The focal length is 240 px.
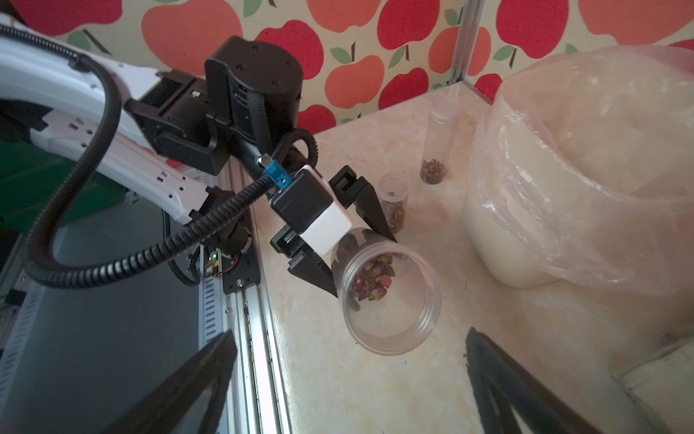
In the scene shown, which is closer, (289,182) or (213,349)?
(213,349)

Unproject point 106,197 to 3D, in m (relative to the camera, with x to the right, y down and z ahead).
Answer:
(-0.625, -0.028, 0.624)

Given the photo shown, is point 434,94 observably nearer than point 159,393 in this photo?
No

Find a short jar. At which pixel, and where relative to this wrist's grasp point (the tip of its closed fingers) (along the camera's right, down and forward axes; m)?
(393, 199), offset (0.077, -0.067, 0.327)

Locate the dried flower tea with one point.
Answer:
[373, 280]

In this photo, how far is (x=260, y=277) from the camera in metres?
0.492

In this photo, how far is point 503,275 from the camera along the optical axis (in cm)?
40.5

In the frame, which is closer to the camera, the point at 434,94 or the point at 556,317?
the point at 556,317

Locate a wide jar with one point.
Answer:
(390, 300)

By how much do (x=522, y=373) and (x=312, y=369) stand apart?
394 millimetres

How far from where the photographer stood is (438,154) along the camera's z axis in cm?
50.1

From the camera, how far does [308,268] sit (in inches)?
8.53

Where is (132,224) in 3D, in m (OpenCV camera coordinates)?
(-0.540, 0.035, 0.604)

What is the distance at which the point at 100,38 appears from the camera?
0.463m

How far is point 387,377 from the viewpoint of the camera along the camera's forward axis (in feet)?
1.239

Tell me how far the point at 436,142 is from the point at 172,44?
576 millimetres

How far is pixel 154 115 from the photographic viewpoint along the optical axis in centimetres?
20.2

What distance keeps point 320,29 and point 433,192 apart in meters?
0.449

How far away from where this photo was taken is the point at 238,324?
443 millimetres

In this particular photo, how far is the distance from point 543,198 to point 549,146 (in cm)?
4.9
